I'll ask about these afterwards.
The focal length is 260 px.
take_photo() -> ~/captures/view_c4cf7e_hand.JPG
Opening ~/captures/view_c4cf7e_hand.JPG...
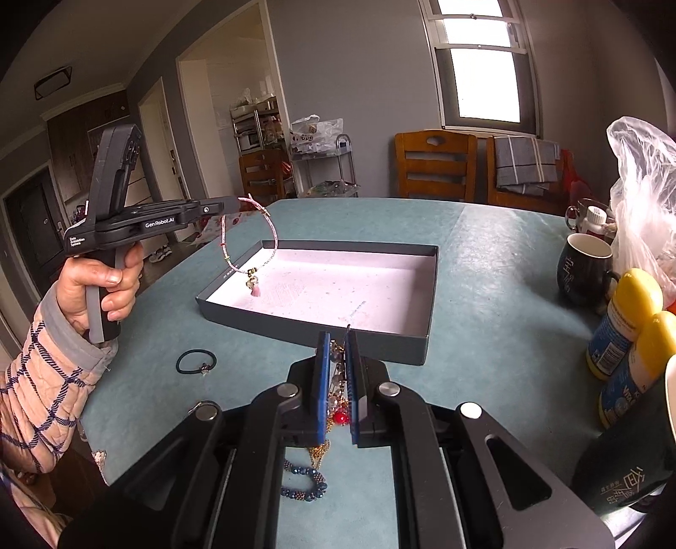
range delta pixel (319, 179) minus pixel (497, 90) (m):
0.698
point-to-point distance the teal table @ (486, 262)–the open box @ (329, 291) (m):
0.244
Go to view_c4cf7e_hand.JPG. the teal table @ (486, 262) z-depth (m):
0.350
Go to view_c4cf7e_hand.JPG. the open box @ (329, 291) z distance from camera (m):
0.351
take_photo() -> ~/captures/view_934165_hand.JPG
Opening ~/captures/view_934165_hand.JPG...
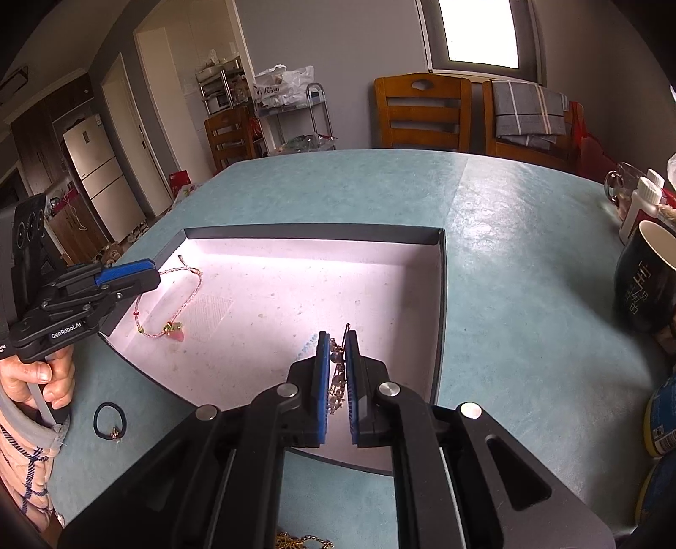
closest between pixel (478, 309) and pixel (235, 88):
pixel (478, 309)
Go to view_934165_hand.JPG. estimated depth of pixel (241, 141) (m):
1.415
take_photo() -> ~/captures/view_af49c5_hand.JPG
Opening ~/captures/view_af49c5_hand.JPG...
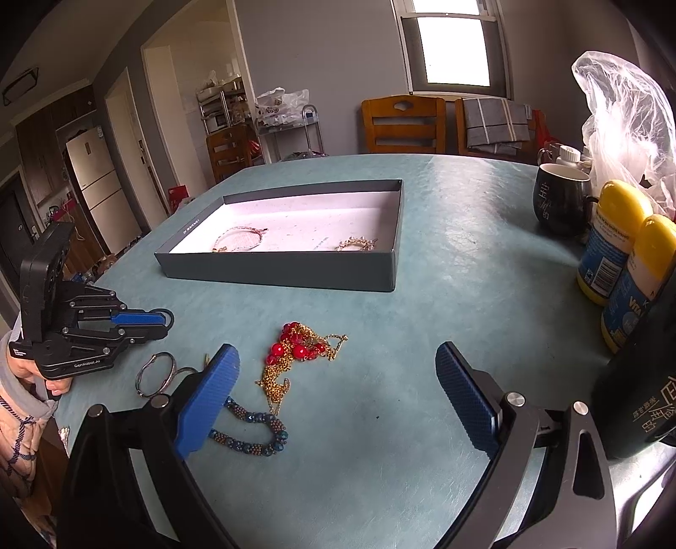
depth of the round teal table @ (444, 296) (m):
0.202
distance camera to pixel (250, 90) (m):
1.250
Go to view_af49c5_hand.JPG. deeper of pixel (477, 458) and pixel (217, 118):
pixel (217, 118)
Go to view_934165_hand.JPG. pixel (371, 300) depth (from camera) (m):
0.199
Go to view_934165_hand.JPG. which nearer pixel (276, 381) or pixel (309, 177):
pixel (276, 381)
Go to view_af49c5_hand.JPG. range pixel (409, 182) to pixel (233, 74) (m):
3.068
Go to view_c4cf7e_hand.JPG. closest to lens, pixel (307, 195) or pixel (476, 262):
pixel (476, 262)
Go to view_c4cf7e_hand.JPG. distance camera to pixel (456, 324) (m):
0.264
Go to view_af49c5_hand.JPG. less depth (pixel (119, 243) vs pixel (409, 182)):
pixel (409, 182)
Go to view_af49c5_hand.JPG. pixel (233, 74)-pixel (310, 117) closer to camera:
pixel (310, 117)
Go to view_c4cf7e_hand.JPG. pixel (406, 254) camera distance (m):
0.354
